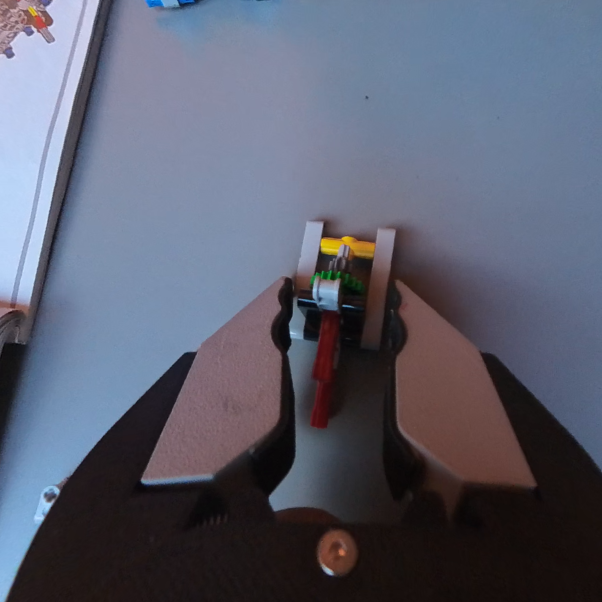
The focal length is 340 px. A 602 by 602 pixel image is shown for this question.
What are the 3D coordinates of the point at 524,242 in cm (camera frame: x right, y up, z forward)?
(10.7, 2.7, 15.0)

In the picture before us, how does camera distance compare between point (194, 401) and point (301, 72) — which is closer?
point (194, 401)

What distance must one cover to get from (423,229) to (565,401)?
0.322 feet

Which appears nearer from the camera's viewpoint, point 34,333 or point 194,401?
point 194,401

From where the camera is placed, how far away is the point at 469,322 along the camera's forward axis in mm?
144

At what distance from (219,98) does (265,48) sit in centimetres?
3.8

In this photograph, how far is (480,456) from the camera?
62 mm

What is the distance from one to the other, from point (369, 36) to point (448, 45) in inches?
1.67

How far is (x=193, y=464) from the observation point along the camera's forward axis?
67 millimetres

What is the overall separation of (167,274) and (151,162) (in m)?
0.059

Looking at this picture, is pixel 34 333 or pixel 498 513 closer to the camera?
pixel 498 513

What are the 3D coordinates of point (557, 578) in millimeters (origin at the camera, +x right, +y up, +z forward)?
(37, -40, 43)

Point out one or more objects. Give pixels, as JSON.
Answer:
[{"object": "small grey gear assembly", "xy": [344, 282]}]

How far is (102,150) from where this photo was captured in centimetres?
18.5

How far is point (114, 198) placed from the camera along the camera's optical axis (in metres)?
0.178

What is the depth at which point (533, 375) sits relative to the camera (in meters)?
0.136

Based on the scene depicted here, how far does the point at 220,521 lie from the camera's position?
6.7 cm

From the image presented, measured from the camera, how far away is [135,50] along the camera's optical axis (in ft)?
0.648
